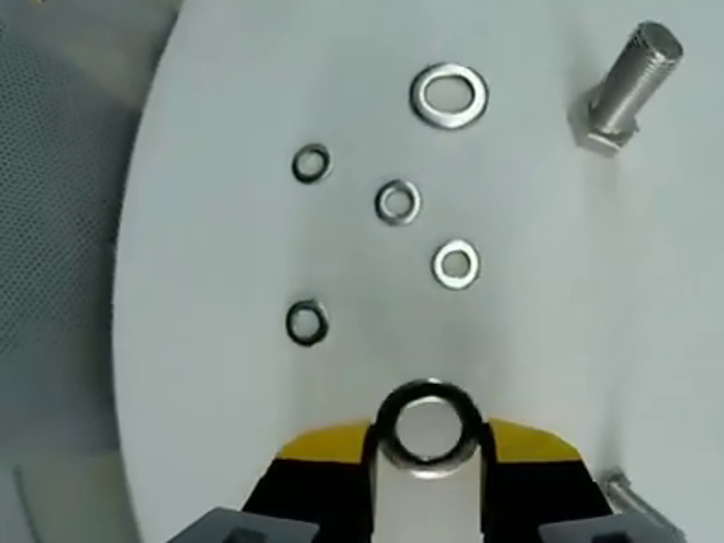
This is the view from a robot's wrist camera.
Which one's further back, pixel (374, 113) or pixel (565, 399)? -> pixel (374, 113)
does pixel (536, 269) exceed 11 inches in distance from the camera
(Y/N) -> N
What distance is pixel (350, 108) from the camera at, in inches? -> 6.7
What's the distance between pixel (350, 108) and pixel (565, 399), in inches? -> 6.2
From the viewpoint of this shot, is pixel (212, 477) under 8 inches away? (Y/N) -> Y
